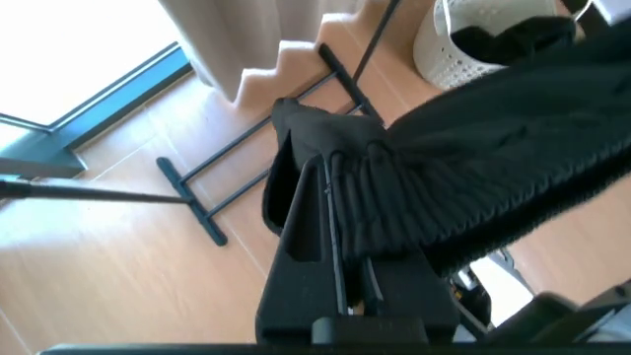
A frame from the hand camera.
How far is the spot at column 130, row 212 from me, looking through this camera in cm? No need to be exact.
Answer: 124
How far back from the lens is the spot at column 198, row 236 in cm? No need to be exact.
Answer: 125
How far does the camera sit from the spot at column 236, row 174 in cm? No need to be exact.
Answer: 127
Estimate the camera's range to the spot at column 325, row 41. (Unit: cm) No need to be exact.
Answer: 133
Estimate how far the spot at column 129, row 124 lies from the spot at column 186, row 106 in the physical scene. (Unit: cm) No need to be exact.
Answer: 23
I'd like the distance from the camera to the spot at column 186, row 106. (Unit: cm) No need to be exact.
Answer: 127
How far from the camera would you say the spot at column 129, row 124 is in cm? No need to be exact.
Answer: 125
